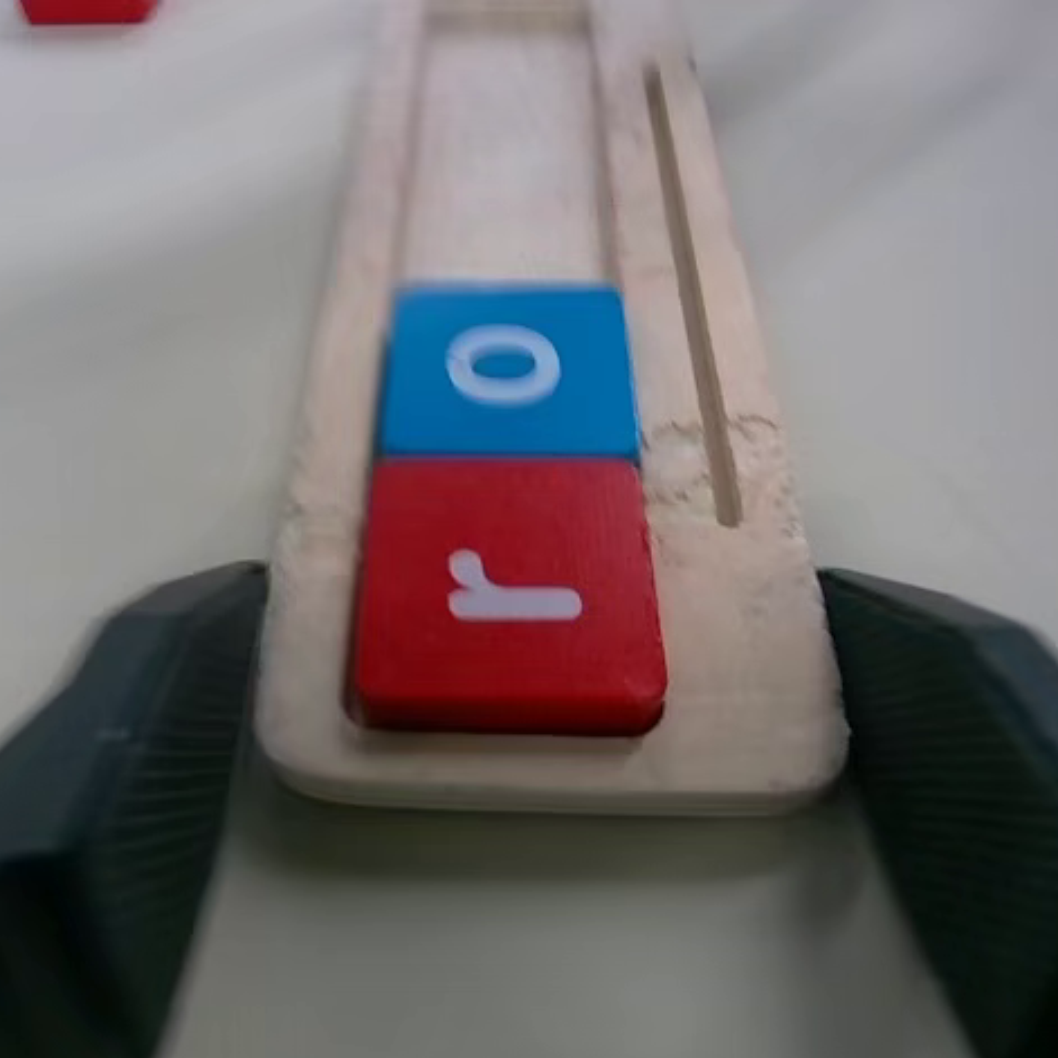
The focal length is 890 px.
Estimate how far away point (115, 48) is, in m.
0.19
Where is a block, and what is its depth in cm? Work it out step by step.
Position in the image: (508, 618)
Endpoints: (359, 592), (654, 599)
Size in the image = sqrt((654 - 359)^2 + (599 - 592)^2) = 295 px
True size ≈ 2.9 cm
Depth = focal length * true size / size in the image = 890 * 2.9 / 295 = 8.7 cm
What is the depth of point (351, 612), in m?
0.09
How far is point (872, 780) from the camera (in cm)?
8.6
